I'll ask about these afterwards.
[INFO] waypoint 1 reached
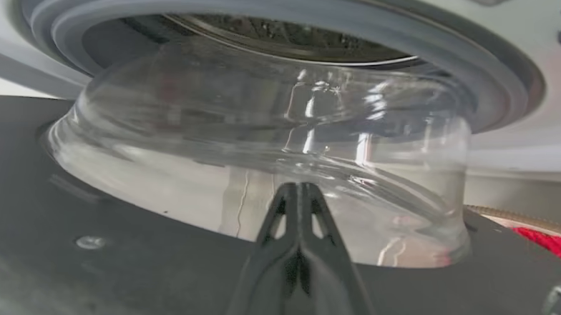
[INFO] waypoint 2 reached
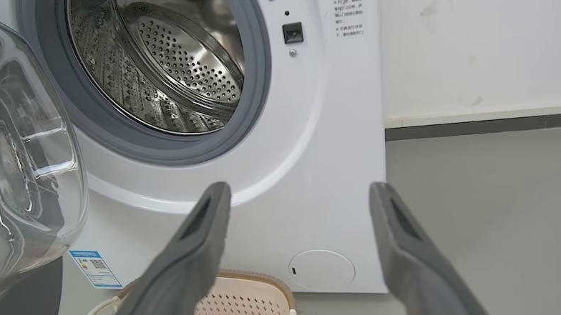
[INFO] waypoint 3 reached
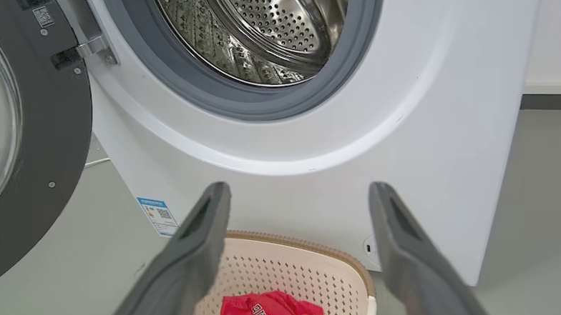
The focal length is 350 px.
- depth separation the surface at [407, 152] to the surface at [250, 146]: 0.105 m
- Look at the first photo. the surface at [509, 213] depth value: 0.452 m
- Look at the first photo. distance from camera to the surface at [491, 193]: 0.474 m
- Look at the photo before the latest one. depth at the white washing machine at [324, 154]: 0.473 m
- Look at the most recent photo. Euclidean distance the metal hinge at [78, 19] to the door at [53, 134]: 0.154 m
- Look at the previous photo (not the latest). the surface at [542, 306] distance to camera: 0.554 m
